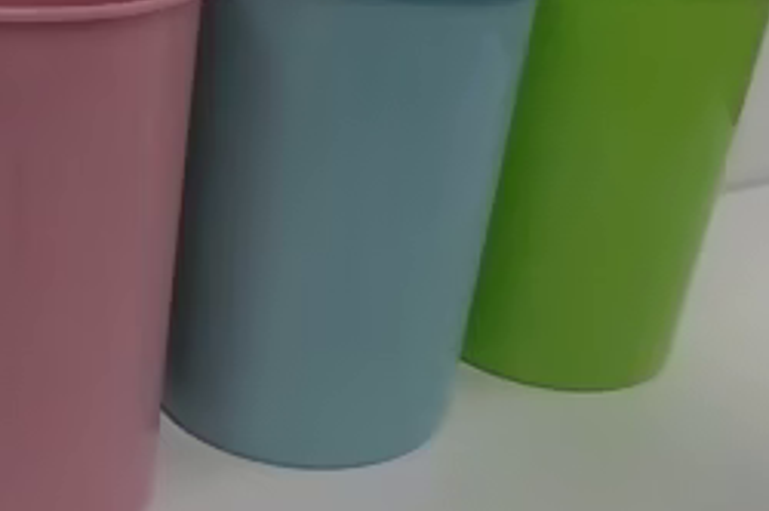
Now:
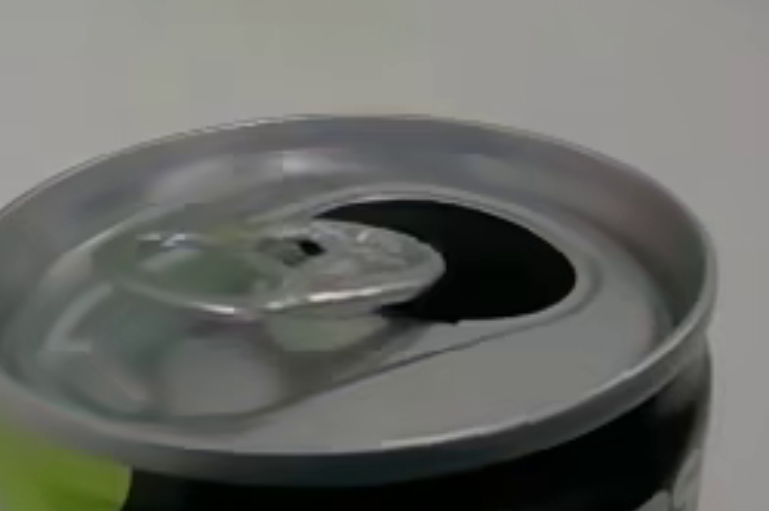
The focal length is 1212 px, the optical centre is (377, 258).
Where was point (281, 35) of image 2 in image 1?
out of view
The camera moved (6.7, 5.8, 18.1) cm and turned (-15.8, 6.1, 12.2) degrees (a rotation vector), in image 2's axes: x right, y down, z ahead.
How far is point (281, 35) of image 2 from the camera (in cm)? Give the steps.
Match in image 1: out of view, so can't triangulate
Estimated depth ≈ 31.4 cm
